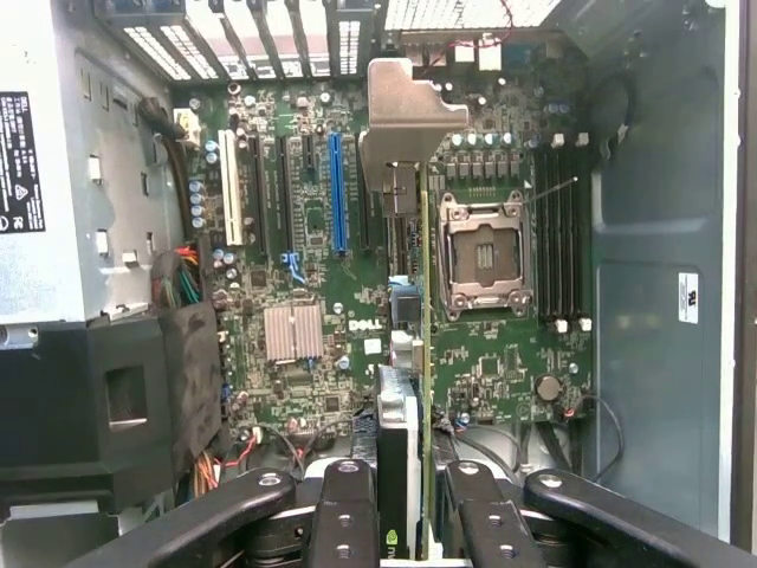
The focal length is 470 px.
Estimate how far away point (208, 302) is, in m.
0.339
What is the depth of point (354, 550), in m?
0.074
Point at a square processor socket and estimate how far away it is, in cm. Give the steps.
Position in the image: (485, 237)
Opposite edges: (483, 204), (486, 308)
Span in the image = √((486 − 483)² + (308 − 204)²) = 104 px
Physical span ≈ 8.4 cm
Depth = focal length × physical span ÷ span in the image = 470 × 8.4 ÷ 104 = 38.0 cm
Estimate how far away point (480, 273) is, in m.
0.378
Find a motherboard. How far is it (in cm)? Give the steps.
Position in the image: (319, 290)
Opposite edges: (214, 270), (588, 229)
Span in the image = √((588 − 214)² + (270 − 229)²) = 376 px
Physical span ≈ 30.4 cm
Depth = focal length × physical span ÷ span in the image = 470 × 30.4 ÷ 376 = 38.0 cm
